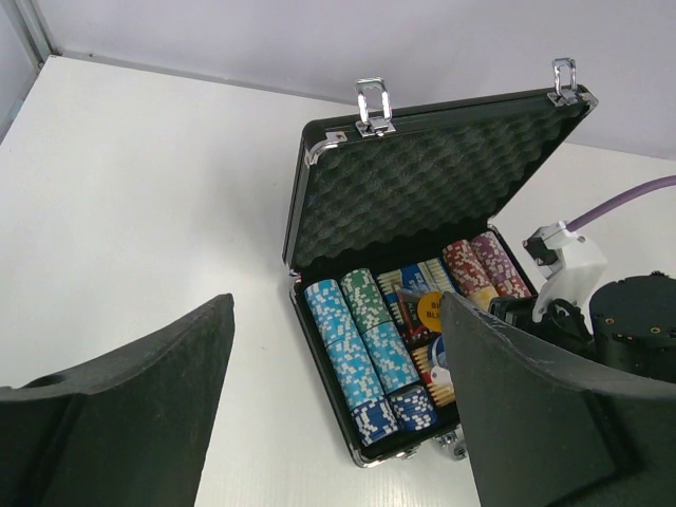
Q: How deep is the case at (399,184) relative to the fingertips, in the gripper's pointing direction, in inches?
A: 8.9 in.
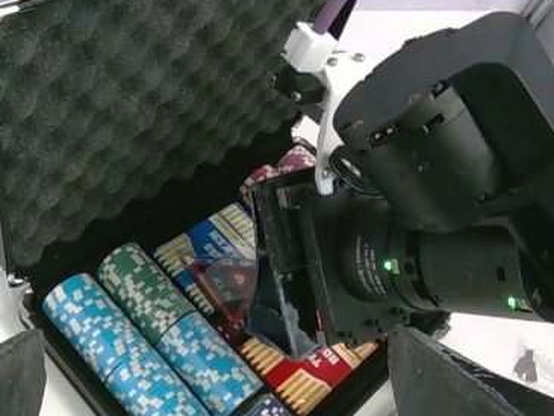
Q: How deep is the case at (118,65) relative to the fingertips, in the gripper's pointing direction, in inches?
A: 8.2 in.
